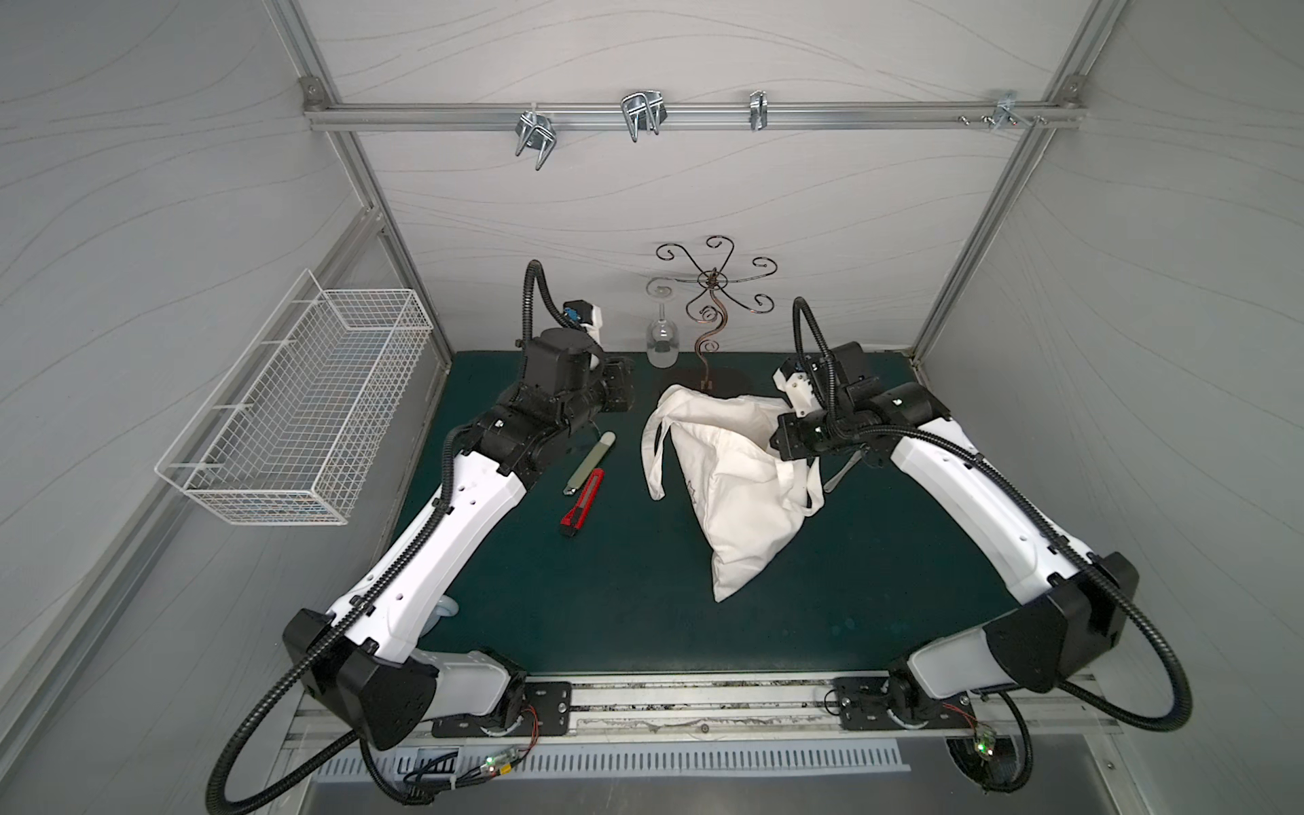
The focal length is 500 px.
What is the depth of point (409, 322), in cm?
75.9
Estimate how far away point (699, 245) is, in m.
0.974
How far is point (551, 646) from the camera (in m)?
0.851
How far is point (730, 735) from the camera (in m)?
0.733
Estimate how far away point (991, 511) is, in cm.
46.4
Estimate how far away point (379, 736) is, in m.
0.401
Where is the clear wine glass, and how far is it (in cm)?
(660, 339), 96.7 cm
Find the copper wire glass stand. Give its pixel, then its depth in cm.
(711, 301), 95.6 cm
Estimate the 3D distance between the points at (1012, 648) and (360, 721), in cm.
57.1
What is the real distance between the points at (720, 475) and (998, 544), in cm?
37.3
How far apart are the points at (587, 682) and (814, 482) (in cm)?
48.9
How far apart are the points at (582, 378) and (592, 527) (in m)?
0.530
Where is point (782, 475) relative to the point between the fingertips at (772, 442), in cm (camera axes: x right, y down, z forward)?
-0.2, 4.2, -7.6
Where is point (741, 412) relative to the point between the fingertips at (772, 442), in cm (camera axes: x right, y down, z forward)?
-3.8, -4.6, 7.1
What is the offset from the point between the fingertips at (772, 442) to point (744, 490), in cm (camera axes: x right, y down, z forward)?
-3.8, 8.6, 4.5
